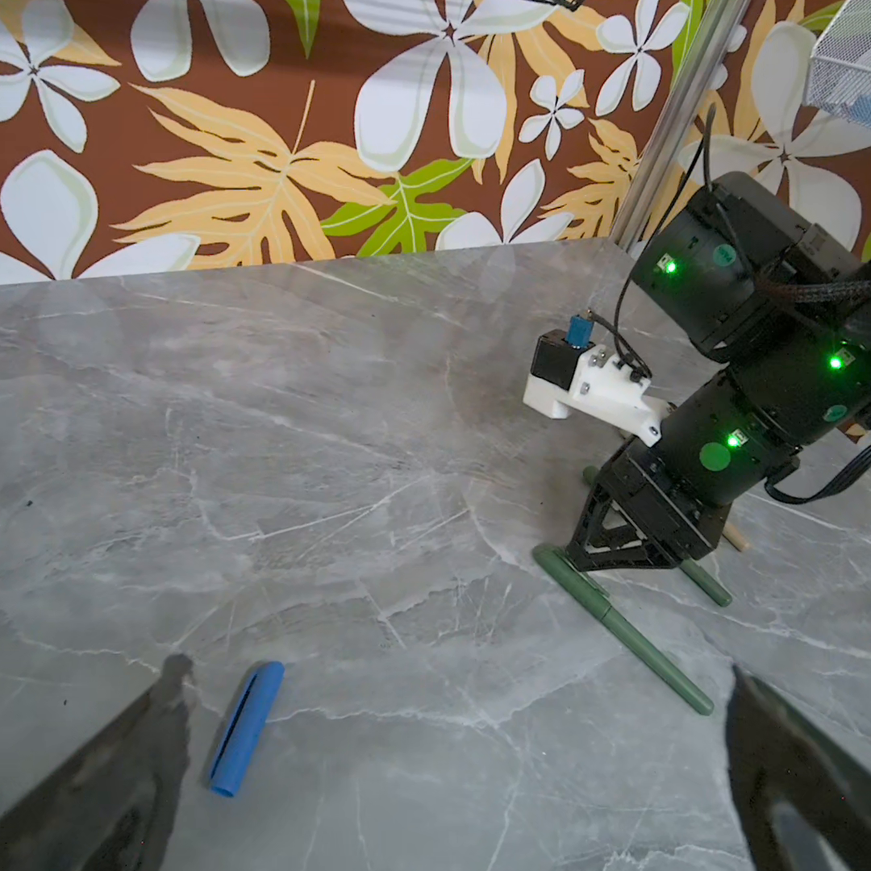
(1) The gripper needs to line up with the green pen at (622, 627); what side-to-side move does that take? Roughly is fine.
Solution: 12 cm to the right
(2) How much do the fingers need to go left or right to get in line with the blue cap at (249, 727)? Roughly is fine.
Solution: 10 cm to the left
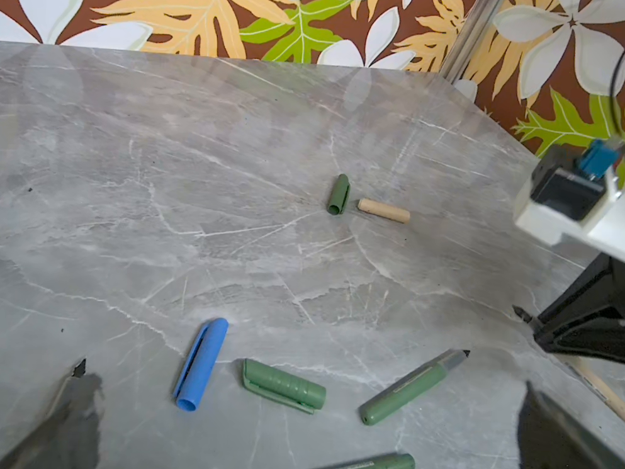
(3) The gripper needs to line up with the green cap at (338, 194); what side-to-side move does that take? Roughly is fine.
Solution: 4 cm to the right
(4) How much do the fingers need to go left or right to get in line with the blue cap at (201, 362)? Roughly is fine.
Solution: 6 cm to the left
